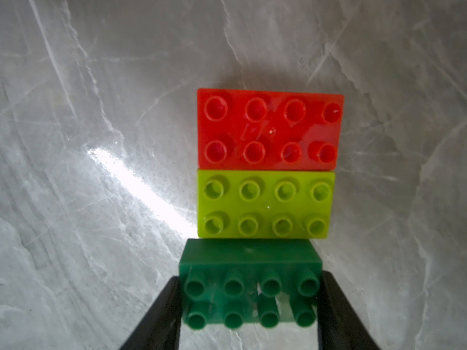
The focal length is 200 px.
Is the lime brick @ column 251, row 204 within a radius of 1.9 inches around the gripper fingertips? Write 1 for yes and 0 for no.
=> 1
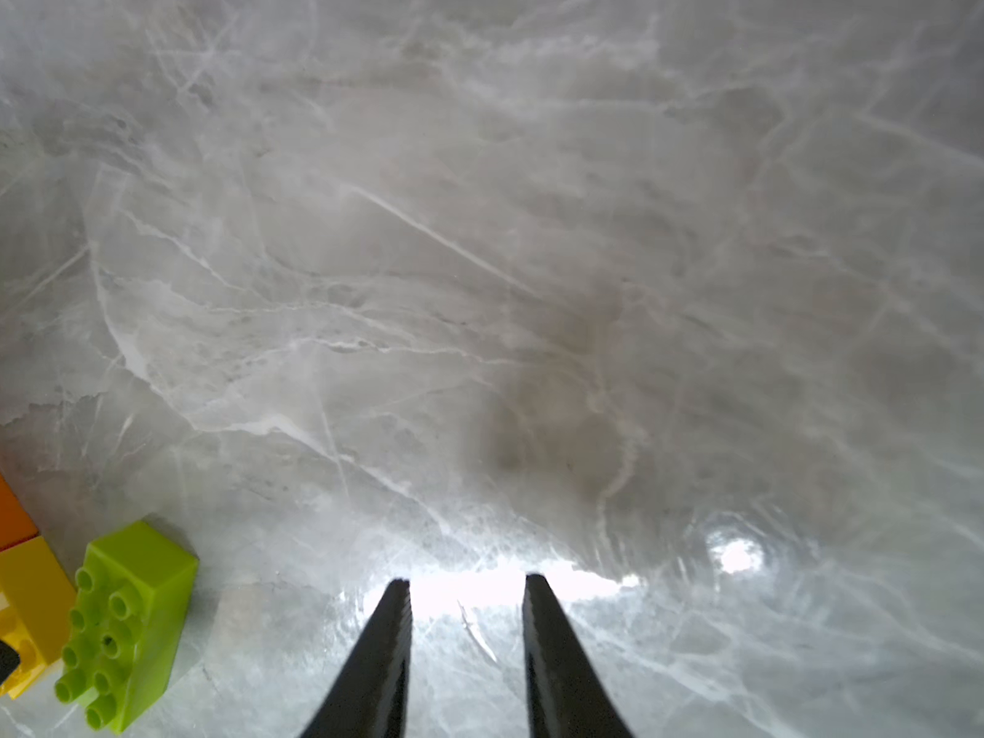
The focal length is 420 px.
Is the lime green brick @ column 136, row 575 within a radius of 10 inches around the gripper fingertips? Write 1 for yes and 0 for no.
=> 1
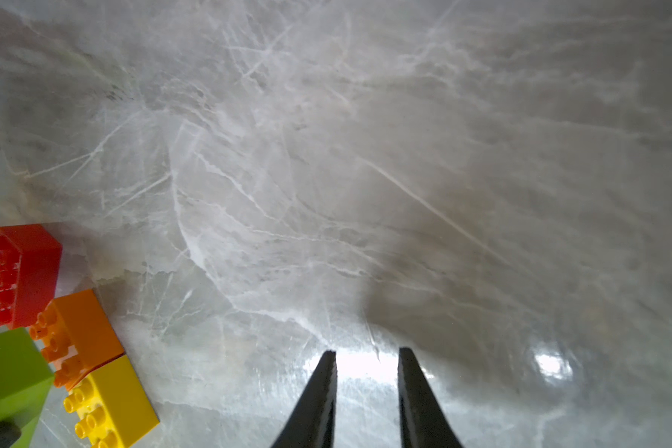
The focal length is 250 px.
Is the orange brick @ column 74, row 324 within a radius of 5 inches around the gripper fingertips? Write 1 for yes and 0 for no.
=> 0
